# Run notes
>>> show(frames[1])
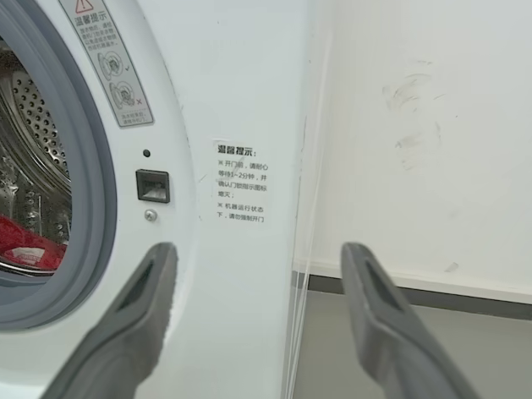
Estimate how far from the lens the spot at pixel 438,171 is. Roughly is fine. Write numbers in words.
Eighty-one centimetres

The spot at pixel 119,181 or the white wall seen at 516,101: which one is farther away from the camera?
The white wall seen at 516,101

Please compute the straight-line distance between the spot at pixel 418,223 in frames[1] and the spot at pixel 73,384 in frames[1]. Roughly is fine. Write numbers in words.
Eighty-six centimetres

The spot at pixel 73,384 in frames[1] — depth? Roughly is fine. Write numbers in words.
Seven centimetres

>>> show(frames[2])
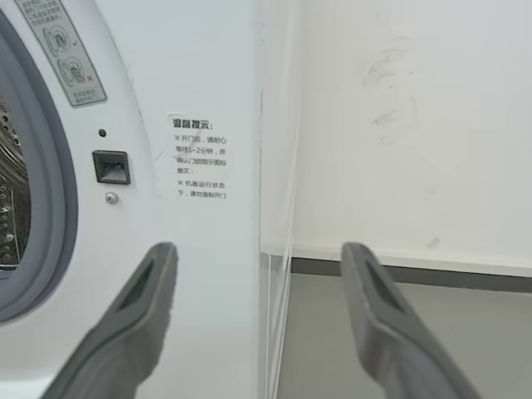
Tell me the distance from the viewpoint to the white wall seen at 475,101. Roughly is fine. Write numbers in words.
Seventy-six centimetres

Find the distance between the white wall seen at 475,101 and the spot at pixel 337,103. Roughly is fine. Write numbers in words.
Twenty-four centimetres

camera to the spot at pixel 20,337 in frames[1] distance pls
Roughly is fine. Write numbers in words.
Thirty-seven centimetres

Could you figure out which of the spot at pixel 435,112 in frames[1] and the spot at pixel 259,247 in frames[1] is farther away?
The spot at pixel 435,112 in frames[1]

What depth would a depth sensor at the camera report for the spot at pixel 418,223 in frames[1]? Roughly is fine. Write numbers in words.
Eighty-six centimetres

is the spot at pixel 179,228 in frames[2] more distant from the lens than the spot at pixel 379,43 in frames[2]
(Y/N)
N

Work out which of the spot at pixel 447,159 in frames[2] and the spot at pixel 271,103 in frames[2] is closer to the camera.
The spot at pixel 271,103 in frames[2]

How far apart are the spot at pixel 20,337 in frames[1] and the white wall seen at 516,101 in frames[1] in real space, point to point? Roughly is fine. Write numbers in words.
Eighty-one centimetres

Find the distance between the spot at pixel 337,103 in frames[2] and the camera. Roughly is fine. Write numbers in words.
Eighty centimetres

